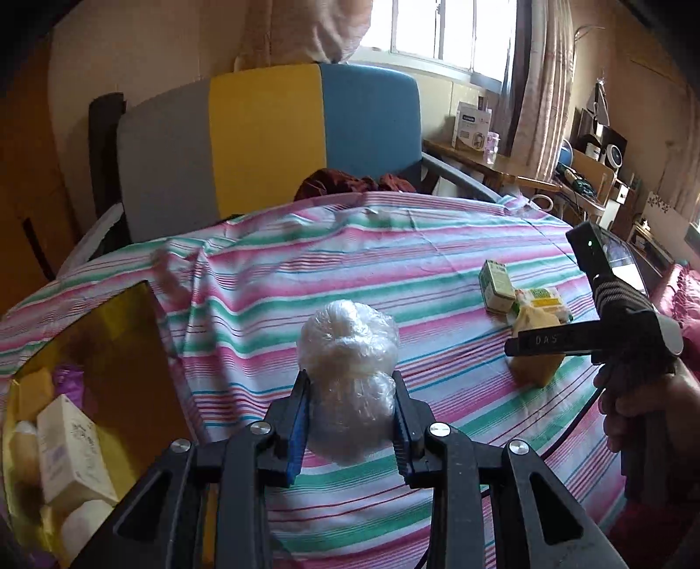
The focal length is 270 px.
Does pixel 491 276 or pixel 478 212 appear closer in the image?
pixel 491 276

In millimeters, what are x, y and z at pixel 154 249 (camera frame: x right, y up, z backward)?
(-322, 94, -356)

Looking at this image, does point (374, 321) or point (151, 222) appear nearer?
point (374, 321)

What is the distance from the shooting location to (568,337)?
0.136 m

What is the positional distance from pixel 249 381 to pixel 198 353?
65 millimetres

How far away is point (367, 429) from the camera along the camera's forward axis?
0.091 metres

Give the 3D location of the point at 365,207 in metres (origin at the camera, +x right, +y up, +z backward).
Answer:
(0.030, 0.166, -0.433)

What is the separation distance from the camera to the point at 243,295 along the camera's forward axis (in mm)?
295

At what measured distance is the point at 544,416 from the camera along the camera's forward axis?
18.9cm

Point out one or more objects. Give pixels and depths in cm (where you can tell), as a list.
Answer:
- striped cloth [394, 272]: 33.9 cm
- cluttered desk [490, 164]: 85.7 cm
- white carton [72, 447]
- gold-lined open box [88, 333]

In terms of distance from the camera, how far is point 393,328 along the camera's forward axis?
12.4 cm

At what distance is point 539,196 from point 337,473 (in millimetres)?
1158

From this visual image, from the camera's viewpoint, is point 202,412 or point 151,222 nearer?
point 202,412

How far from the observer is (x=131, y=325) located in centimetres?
23.8

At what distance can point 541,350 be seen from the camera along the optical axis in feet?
0.523

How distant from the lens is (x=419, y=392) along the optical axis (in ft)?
0.708

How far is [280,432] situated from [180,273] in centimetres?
31.2

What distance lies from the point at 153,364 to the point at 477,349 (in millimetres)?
335
